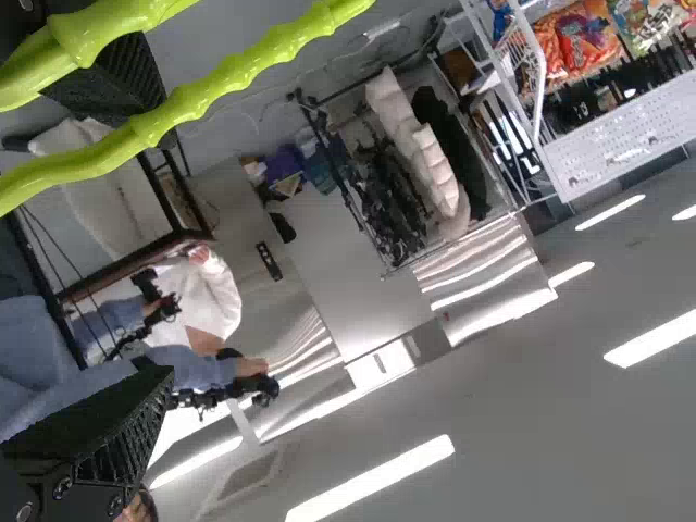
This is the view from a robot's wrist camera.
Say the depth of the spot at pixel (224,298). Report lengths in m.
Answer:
Close to 2.095 metres.
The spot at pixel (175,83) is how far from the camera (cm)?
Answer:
It's 242.3 centimetres away.
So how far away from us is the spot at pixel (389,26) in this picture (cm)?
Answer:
The depth is 281.3 centimetres.
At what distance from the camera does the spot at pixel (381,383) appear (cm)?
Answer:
It's 377.0 centimetres away.
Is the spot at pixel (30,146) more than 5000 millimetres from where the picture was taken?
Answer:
no
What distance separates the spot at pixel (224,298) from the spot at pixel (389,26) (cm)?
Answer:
It comes to 207.3 centimetres.
